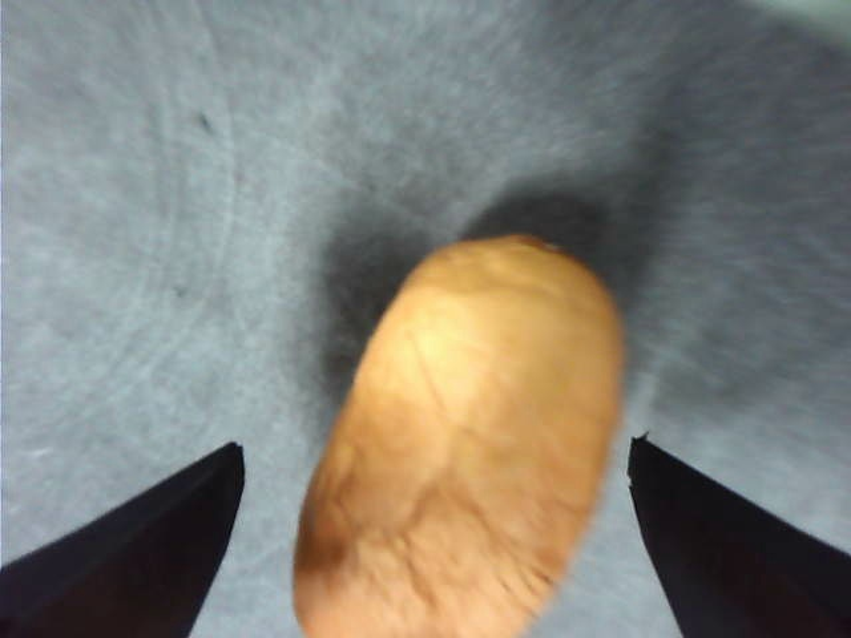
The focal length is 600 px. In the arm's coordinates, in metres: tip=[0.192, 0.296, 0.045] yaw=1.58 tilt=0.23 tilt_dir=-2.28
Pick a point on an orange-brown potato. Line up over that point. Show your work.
Orange-brown potato: pixel (466, 453)
Where the gripper would land: (441, 461)
Error right in the image ≈ 0.008 m
Error up in the image ≈ 0.013 m
Image right, in the arm's axes = (cos(yaw), sin(yaw)) = (cos(1.58), sin(1.58)) = (-0.009, 1.000)
Image up, in the arm's axes = (-sin(yaw), cos(yaw)) = (-1.000, -0.009)
Move = error right × image right + error up × image up = 0.008 × (-0.009, 1.000) + 0.013 × (-1.000, -0.009) = (-0.013, 0.008) m
Target = tip + move = (0.192, 0.296) + (-0.013, 0.008) = (0.179, 0.304) m
Length of the move = √((-0.013)² + 0.008²) = 0.015 m
Lined up already (within 0.02 m)? 0.015 < 0.02, so yes
